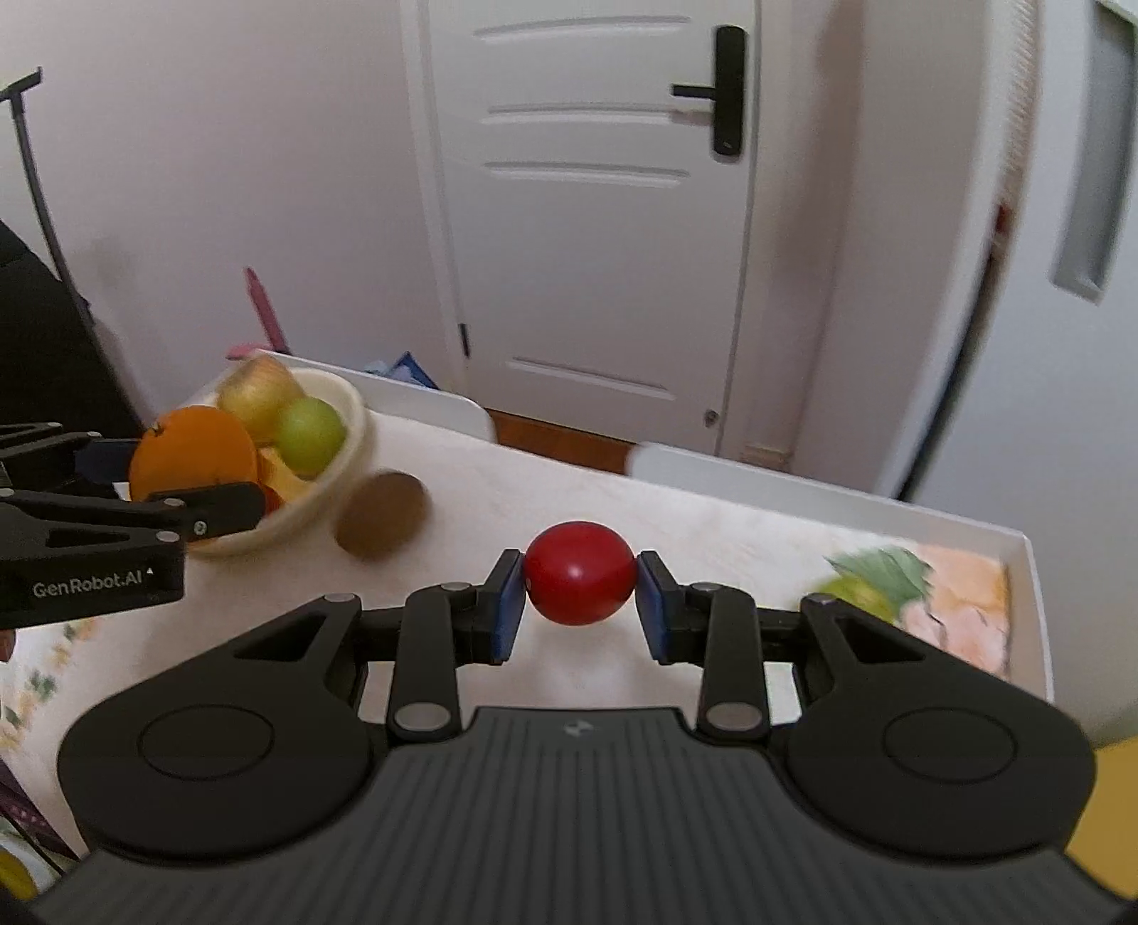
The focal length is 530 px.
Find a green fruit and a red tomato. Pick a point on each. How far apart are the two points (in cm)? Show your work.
Green fruit: pixel (310, 432), depth ≈ 33.8 cm
Red tomato: pixel (578, 566), depth ≈ 12.9 cm
Gap across the image ≈ 18.9 cm
Depth gap = 33.8 - 12.9 = 20.9 cm
Total distance = sqrt(gap across the image^2 + depth gap^2) = sqrt(18.9^2 + 20.9^2) = 28.2 cm
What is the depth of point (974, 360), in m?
0.28
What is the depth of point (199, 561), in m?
0.30
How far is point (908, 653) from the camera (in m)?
0.07
